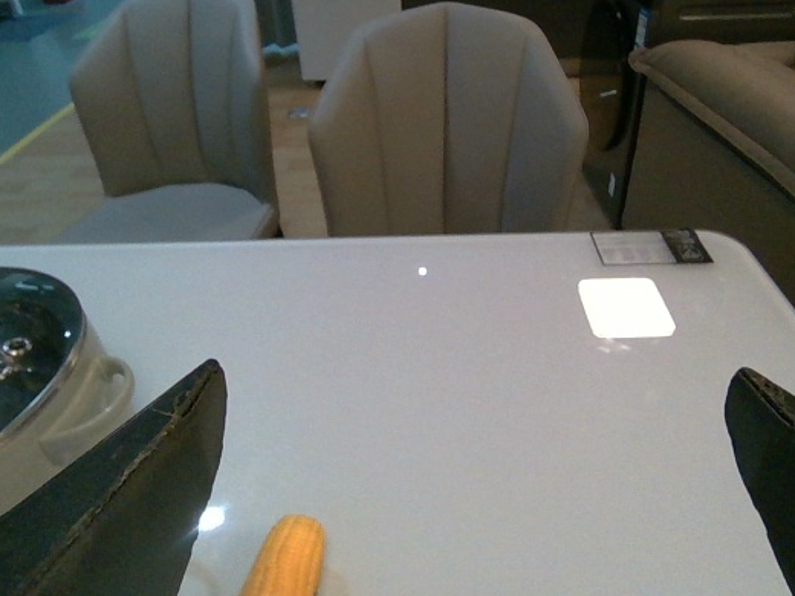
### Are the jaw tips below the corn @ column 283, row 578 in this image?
No.

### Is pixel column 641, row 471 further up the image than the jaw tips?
No.

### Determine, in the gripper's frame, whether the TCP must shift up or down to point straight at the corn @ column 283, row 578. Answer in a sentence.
To aim directly at the corn @ column 283, row 578, the end effector must shift, in its own frame, down.

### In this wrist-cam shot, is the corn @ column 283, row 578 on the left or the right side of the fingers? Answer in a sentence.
To center on the corn @ column 283, row 578, the arm must translate left.

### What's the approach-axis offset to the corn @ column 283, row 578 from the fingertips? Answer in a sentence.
Along where the gripper points, the separation between its tips and the corn @ column 283, row 578 is 14.6 centimeters.

